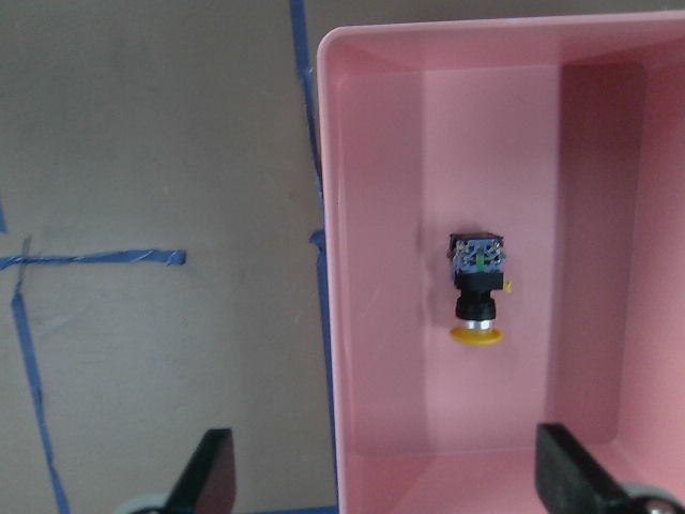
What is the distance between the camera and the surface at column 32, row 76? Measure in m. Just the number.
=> 0.343
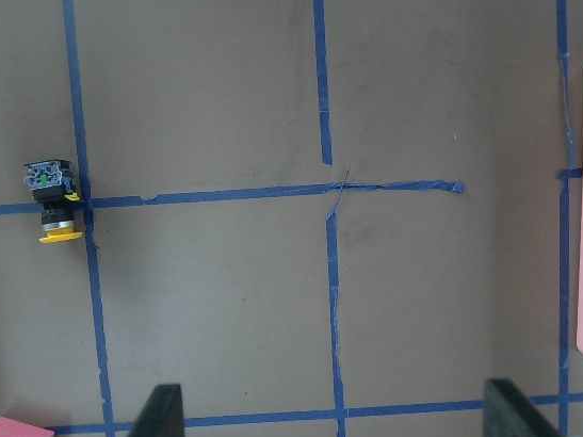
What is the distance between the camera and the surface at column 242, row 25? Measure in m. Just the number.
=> 0.472
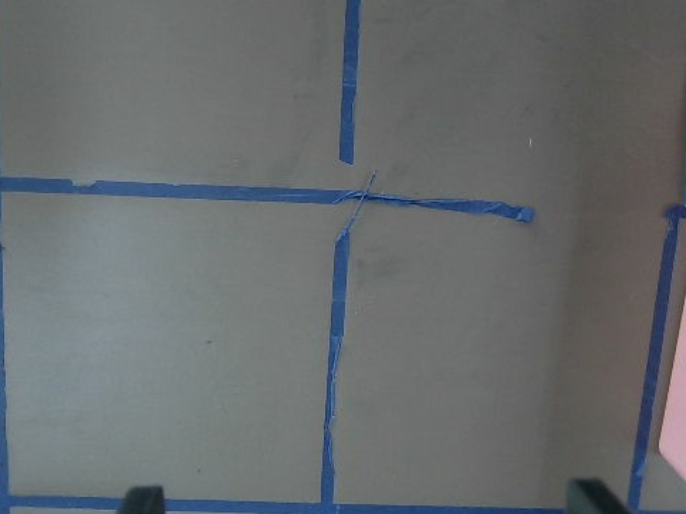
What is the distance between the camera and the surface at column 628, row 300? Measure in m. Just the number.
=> 0.488
